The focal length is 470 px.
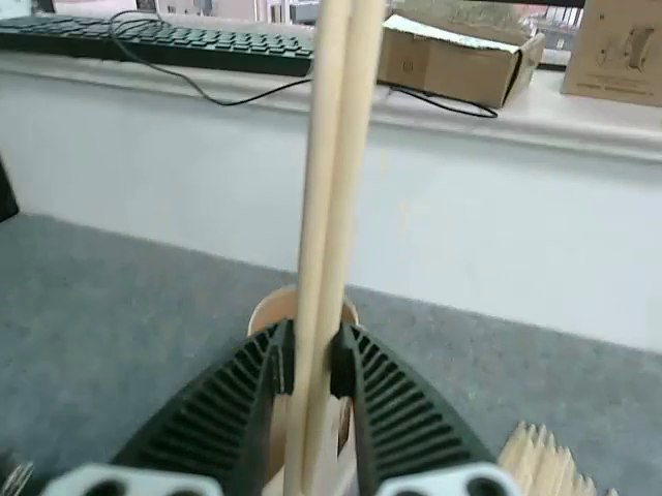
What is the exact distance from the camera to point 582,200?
0.507 metres

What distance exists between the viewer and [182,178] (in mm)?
647

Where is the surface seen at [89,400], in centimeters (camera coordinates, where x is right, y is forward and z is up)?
(-26.2, 48.8, -15.8)

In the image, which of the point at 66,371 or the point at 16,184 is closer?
the point at 66,371

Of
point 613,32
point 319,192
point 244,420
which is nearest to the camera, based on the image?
point 244,420

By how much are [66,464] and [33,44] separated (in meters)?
0.452

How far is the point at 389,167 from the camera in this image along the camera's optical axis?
54.7cm

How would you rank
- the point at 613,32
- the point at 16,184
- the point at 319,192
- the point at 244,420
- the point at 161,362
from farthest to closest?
the point at 16,184 > the point at 161,362 > the point at 613,32 > the point at 319,192 > the point at 244,420

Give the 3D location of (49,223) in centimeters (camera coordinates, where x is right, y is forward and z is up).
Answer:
(-48.6, 78.0, 4.2)

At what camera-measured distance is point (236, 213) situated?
0.653m

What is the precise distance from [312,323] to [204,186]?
55.7 cm

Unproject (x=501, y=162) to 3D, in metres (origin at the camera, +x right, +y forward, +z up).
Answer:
(0.173, 0.506, 0.093)

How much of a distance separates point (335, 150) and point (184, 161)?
0.568 m

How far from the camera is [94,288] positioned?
0.640m

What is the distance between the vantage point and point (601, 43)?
44.2 centimetres

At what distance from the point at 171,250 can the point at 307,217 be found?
652 millimetres

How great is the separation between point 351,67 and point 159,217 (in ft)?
2.169

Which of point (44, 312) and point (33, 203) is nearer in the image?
point (44, 312)

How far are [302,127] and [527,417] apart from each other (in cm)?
39.5

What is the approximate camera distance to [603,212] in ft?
1.668

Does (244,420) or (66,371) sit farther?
(66,371)

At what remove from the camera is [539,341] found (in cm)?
56.0

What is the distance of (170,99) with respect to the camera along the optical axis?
1.888 ft
